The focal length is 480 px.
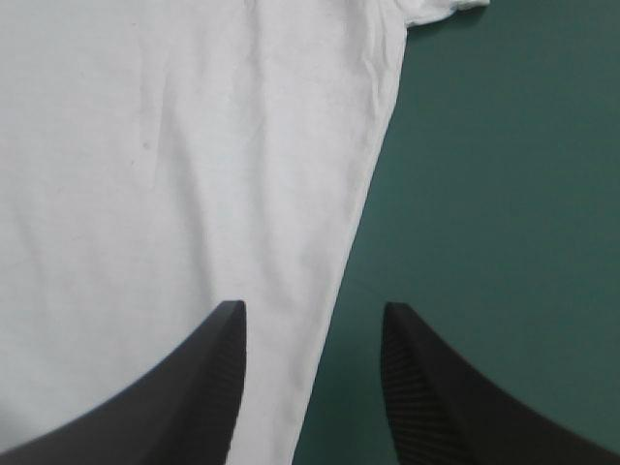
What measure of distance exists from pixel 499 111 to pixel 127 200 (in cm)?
24.8

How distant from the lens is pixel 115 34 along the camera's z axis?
1.116ft

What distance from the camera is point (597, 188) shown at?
0.301 metres

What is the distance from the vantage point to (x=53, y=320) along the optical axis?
0.284m

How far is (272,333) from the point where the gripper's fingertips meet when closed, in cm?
15.8

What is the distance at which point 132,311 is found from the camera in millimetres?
282

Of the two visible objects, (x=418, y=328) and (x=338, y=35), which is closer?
(x=418, y=328)

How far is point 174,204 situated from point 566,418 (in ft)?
0.829

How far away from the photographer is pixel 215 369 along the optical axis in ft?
0.295

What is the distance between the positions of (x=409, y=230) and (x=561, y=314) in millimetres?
98

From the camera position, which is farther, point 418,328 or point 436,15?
point 436,15

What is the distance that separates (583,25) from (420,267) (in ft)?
0.687

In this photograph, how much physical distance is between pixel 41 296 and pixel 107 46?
174 mm

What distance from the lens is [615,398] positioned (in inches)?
10.45

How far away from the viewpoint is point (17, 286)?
0.290m

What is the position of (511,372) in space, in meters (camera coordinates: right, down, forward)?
(0.114, 0.091, 0.271)

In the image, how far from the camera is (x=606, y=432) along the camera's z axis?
26.1 centimetres

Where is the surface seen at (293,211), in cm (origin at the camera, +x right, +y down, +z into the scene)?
(-1.0, 0.1, 29.4)

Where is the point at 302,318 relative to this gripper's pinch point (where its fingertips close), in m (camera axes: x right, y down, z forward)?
(-0.005, 0.030, 0.154)

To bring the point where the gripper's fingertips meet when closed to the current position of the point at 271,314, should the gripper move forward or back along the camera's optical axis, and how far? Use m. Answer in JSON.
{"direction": "forward", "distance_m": 0.154}

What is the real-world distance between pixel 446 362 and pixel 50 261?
0.900ft

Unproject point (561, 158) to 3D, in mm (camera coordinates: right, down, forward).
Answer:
(161, -33, 307)

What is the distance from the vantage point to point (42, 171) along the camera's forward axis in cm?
31.2

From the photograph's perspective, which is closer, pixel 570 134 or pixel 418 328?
pixel 418 328

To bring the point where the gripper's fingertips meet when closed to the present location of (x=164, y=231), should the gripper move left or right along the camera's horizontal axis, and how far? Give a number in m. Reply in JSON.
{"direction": "left", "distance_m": 0.089}
